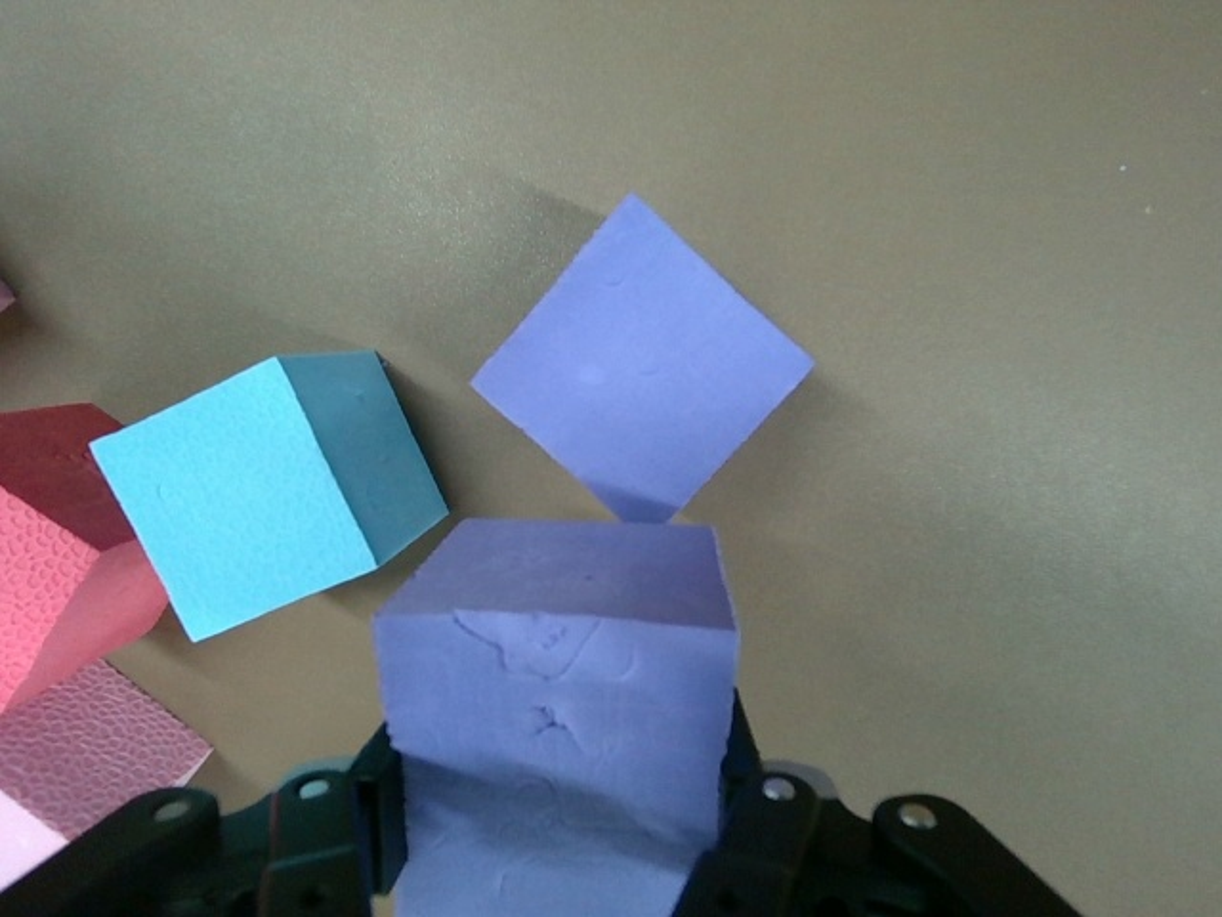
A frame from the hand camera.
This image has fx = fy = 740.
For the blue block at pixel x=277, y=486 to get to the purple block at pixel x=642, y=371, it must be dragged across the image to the right.
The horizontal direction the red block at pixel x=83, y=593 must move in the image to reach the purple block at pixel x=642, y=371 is right.
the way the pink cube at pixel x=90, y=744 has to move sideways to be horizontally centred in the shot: right.
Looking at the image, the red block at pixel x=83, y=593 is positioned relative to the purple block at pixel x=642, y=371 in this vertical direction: down.
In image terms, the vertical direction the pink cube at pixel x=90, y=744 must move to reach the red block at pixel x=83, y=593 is up.
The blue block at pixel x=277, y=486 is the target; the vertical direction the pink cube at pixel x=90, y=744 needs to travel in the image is up.
